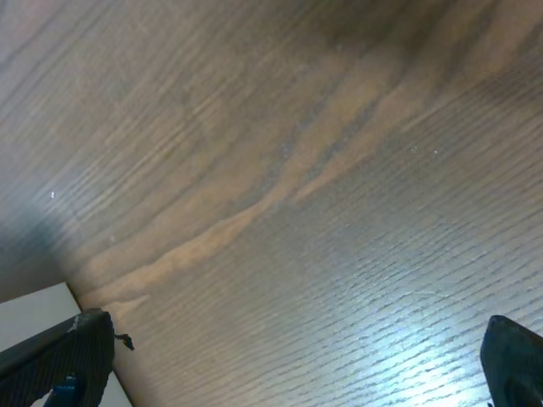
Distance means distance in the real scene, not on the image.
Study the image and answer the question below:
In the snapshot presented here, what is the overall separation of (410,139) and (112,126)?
215 mm

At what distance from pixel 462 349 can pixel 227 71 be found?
8.54 inches

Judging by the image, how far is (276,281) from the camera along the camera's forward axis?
249 mm

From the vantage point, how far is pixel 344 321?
0.232 meters

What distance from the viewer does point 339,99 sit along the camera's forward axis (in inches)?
8.58

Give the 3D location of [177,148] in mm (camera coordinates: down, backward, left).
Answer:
(-38, -270, 65)

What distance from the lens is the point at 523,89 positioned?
0.179m

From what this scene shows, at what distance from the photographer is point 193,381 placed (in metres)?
0.288

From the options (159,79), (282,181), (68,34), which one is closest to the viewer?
(282,181)

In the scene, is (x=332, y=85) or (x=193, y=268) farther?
(x=193, y=268)

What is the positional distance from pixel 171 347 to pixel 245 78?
0.670ft

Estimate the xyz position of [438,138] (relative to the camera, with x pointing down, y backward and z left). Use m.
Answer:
(-0.035, -0.198, -0.089)

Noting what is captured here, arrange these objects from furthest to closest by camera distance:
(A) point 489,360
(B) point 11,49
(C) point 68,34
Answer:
(B) point 11,49, (C) point 68,34, (A) point 489,360

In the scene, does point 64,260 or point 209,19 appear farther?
point 64,260

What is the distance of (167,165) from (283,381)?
0.169 meters

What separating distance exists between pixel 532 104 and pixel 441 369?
150mm

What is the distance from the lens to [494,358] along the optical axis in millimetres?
86

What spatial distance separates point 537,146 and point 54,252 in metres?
0.360

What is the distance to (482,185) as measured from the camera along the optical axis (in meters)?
0.192

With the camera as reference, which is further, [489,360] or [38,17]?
[38,17]

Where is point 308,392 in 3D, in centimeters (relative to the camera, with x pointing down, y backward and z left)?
(12.4, -24.8, -2.4)

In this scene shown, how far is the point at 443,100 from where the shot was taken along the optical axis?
0.195 meters

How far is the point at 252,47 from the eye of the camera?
23.7cm
